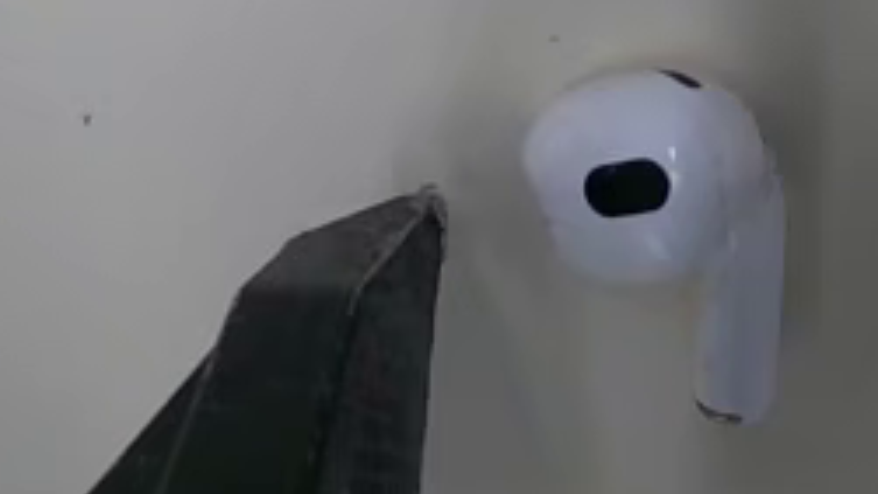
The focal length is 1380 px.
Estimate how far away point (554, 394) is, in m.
0.108
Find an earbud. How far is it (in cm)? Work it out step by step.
Pixel: (652, 169)
Edge pixels: (570, 88), (777, 320)
Span in pixels = √((777 - 570)² + (320 - 88)²) = 311 px
True span ≈ 2.3 cm
Distance = focal length × true span / span in pixels = 1380 × 2.3 / 311 = 10.2 cm
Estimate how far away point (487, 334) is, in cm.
10.6
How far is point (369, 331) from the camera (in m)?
0.082
